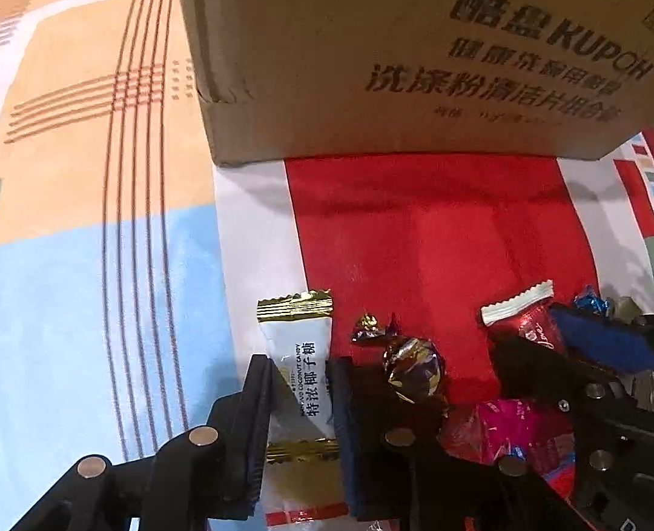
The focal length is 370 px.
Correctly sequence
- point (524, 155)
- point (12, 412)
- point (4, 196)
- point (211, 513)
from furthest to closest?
point (524, 155) → point (4, 196) → point (12, 412) → point (211, 513)

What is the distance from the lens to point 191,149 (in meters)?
0.148

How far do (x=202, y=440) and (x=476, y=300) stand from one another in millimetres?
121

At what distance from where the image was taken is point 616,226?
0.594ft

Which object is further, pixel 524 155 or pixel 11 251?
pixel 524 155

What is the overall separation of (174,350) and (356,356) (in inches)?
2.64

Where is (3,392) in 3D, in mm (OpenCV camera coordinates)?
(-134, 53, 105)

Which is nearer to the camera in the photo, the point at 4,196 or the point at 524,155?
the point at 4,196

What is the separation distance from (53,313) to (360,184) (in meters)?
0.139

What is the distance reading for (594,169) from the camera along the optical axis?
7.49 inches

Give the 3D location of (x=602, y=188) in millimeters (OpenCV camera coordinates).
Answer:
(178, -50, 187)

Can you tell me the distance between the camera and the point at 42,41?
15.6cm

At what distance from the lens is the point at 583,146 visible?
16.8 centimetres

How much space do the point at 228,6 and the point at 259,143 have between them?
0.217 feet

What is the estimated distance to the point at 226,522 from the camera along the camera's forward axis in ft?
0.358

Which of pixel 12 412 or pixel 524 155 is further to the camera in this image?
pixel 524 155

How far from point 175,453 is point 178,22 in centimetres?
21.6

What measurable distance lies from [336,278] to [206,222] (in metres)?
0.055

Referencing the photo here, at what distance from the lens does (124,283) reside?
12.8 centimetres

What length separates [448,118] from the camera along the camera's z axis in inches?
5.24

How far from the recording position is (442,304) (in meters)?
0.146

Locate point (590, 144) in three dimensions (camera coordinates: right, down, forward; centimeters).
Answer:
(15.0, -6.9, 16.5)

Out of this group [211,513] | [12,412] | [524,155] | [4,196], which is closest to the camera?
[211,513]
